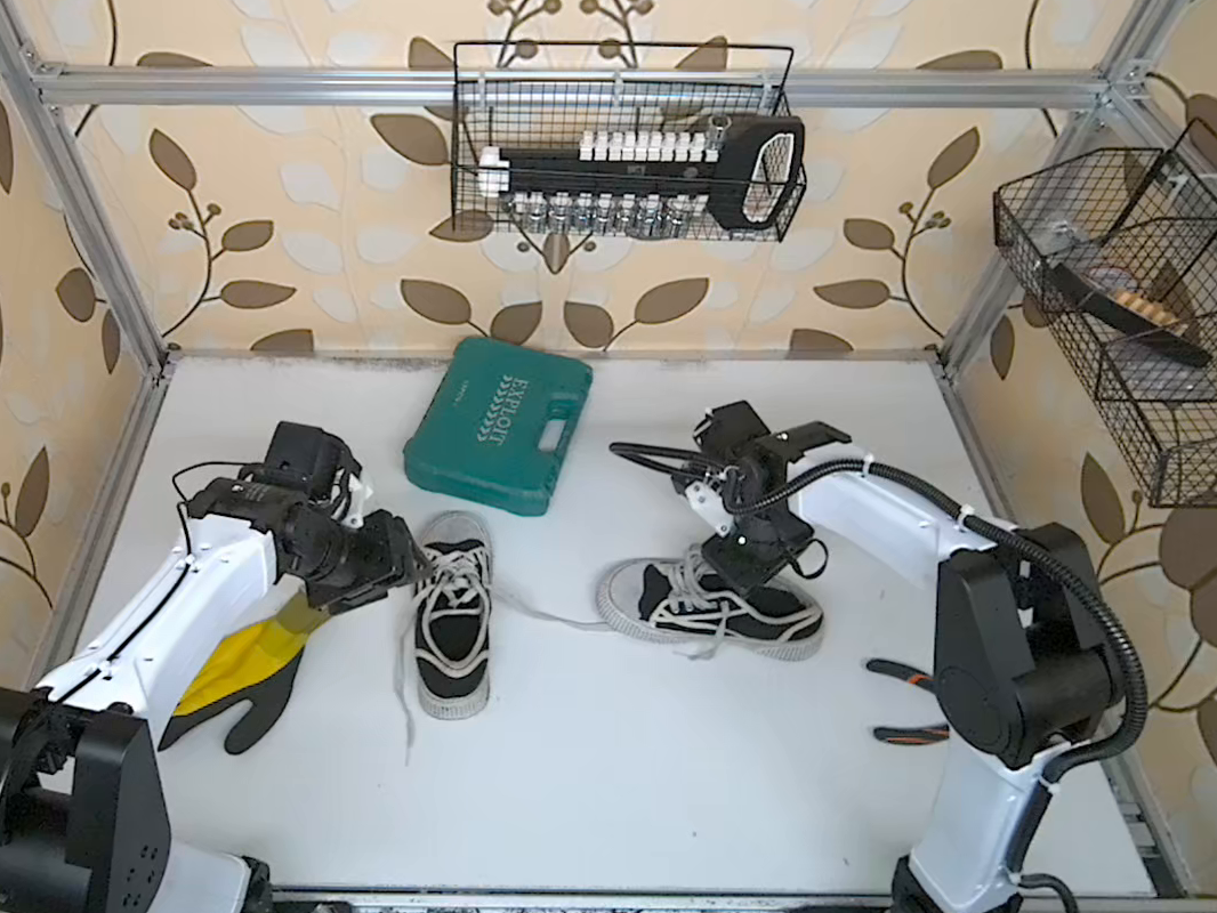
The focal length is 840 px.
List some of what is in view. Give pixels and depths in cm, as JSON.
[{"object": "black socket bit holder", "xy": [742, 174], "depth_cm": 85.6}, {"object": "brush in right basket", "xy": [1113, 296], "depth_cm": 76.2}]
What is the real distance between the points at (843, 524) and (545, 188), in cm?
45.9
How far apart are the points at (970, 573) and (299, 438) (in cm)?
49.8
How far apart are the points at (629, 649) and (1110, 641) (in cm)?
52.0
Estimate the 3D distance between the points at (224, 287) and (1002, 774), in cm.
104.7
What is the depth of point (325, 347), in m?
1.257
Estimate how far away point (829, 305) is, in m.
1.199
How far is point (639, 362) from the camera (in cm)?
123.0
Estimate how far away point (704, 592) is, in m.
0.910
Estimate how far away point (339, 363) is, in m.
1.227
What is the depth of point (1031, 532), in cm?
53.5
